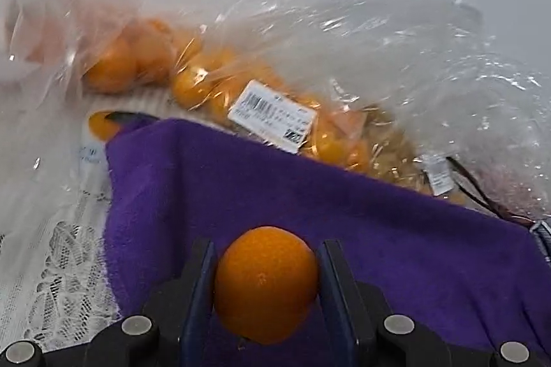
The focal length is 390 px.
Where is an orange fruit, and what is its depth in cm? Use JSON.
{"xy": [266, 273], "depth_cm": 10.4}
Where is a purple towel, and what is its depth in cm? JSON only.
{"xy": [472, 276], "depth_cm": 25.9}
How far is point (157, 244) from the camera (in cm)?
14.5
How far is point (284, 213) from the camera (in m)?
0.226
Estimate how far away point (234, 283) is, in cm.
10.4
